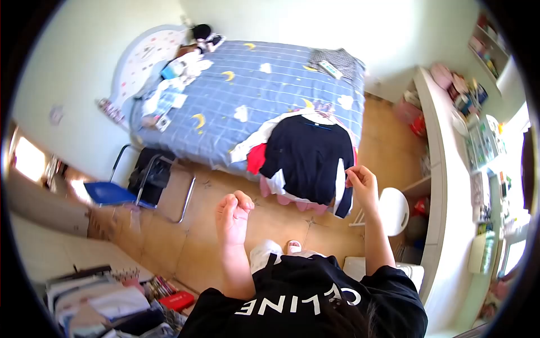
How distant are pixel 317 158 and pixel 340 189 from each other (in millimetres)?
231

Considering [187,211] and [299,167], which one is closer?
[299,167]

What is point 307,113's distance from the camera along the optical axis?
1153mm

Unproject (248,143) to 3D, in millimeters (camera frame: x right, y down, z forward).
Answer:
(-141, -176, 1120)

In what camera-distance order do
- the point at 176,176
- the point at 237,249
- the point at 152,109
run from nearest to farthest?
the point at 237,249 → the point at 152,109 → the point at 176,176

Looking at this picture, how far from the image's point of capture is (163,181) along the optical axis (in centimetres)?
115.7

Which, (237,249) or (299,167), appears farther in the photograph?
(299,167)

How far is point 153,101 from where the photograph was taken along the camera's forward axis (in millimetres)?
1239

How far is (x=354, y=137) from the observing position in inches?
43.17

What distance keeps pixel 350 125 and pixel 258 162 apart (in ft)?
2.316

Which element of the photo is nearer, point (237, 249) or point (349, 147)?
point (237, 249)

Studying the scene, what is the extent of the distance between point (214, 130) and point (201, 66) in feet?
3.039

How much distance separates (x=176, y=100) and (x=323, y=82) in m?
1.312

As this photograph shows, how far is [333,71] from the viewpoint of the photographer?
4.234 ft

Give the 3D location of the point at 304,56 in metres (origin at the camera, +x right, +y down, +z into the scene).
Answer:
(0.328, -1.095, 1.376)

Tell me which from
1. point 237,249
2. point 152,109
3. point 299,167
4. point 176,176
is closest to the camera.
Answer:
point 237,249

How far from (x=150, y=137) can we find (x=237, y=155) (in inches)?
34.79

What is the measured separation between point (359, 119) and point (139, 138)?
1900mm

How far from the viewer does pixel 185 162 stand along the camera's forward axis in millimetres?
1640

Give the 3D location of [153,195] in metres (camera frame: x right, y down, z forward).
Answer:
(-0.925, 0.200, 1.147)

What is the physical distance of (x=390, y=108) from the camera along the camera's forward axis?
157.4 cm

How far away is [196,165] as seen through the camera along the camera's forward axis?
1651 millimetres

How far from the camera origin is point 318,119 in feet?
3.698
